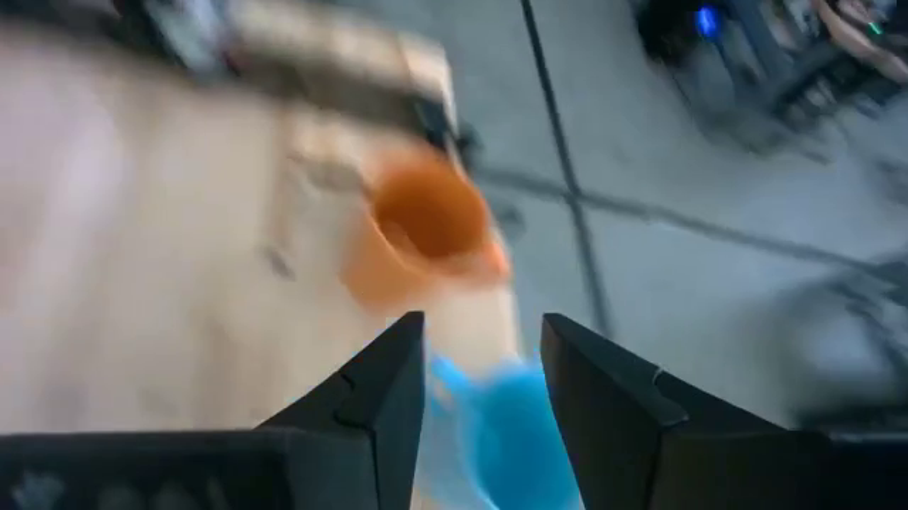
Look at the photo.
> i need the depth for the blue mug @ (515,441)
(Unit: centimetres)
around 28.5 centimetres
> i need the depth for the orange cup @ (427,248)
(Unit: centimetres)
around 34.0 centimetres
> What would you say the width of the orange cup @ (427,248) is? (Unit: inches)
around 3.8 inches
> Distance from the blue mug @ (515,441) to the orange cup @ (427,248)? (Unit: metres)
around 0.144 metres
